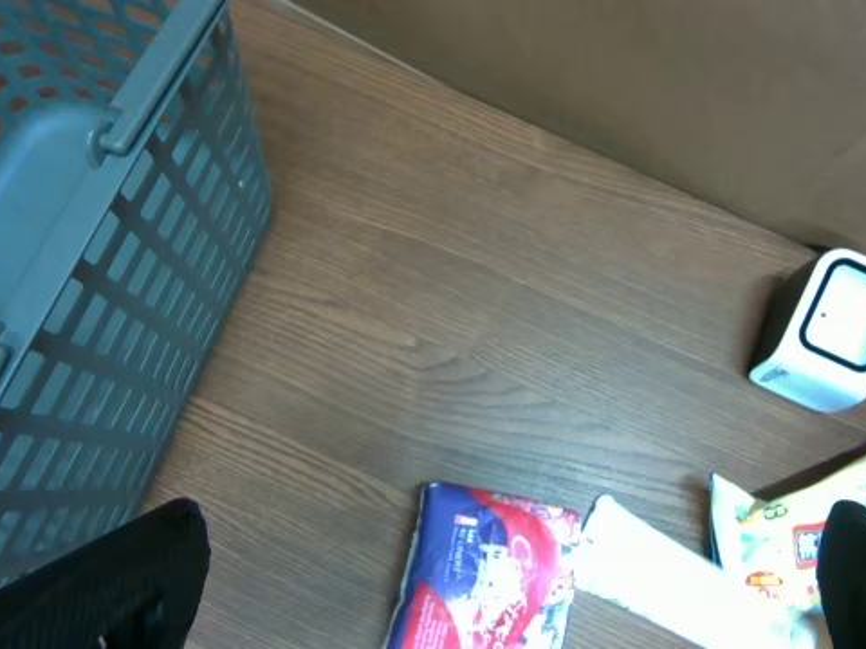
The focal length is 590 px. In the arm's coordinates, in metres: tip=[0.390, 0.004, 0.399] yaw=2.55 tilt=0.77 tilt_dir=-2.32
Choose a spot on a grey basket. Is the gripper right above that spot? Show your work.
Grey basket: at (98, 179)
Going straight down, the gripper lands at: (427, 512)
Offset right in the image ≈ -0.155 m
Offset up in the image ≈ 0.139 m
Image right, in the arm's axes = (cos(yaw), sin(yaw)) = (cos(2.55), sin(2.55)) = (-0.830, 0.558)
Image up, in the arm's axes = (-sin(yaw), cos(yaw)) = (-0.558, -0.830)
Move = offset right * image right + offset up * image up = -0.155 * (-0.830, 0.558) + 0.139 * (-0.558, -0.830) = (0.051, -0.202) m
Target = tip + move = (0.390, 0.004) + (0.051, -0.202) = (0.441, -0.198) m
Distance to move = sqrt(0.051^2 + (-0.202)^2) = 0.208 m
Lined up (within 0.02 m)? 0.208 >= 0.02, so no
